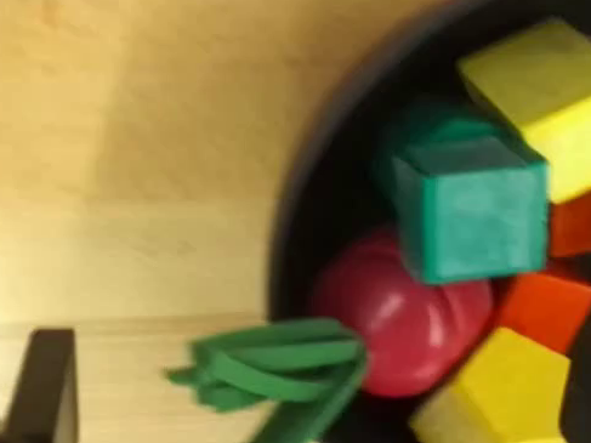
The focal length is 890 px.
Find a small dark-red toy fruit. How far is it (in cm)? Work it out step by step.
Location: (402, 312)
Endpoints: (342, 251), (456, 365)
Size in pixels = √((456 - 342)² + (365 - 251)²) = 161 px
Actual size ≈ 5.0 cm
Distance from the camera = focal length · actual size / size in pixels = 890 · 5.0 / 161 = 27.6 cm
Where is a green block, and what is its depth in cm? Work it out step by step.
Location: (475, 210)
Endpoints: (398, 216), (547, 198)
Size in pixels = √((547 - 398)² + (216 - 198)²) = 150 px
Actual size ≈ 3.9 cm
Distance from the camera = focal length · actual size / size in pixels = 890 · 3.9 / 150 = 23.1 cm
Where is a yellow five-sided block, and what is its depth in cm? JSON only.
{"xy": [499, 404], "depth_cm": 27.3}
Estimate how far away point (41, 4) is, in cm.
26.2
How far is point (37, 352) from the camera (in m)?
0.144
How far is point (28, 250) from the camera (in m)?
0.301
